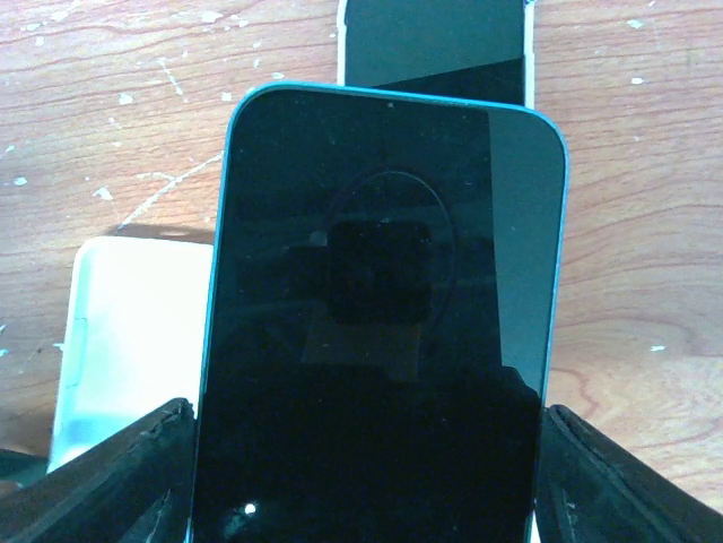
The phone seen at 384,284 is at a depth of 90mm.
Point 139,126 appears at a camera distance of 207mm.
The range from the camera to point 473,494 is 89mm.
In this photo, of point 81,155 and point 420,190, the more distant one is point 81,155.
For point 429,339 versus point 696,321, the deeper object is point 696,321.
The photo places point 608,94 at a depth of 173mm.
